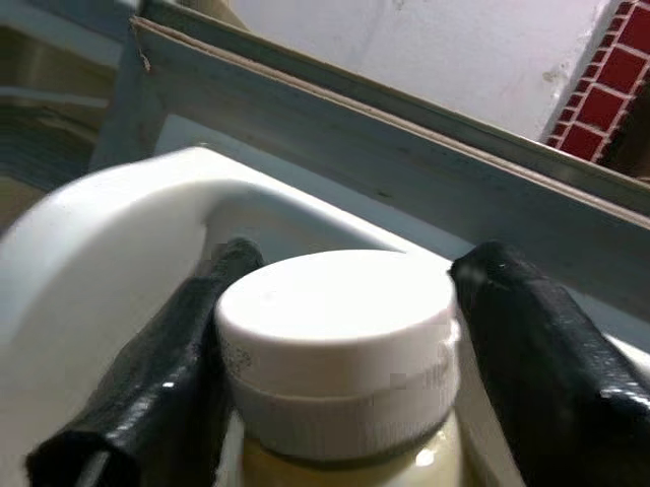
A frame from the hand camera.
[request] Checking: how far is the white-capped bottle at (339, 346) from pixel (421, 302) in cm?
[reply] ~1.7 cm.
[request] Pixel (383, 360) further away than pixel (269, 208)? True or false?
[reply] False.
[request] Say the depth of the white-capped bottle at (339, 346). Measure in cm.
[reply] ~5.6 cm.
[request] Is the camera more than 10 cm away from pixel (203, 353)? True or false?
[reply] False.
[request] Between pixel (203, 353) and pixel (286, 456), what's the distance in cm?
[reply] ~2.0 cm.
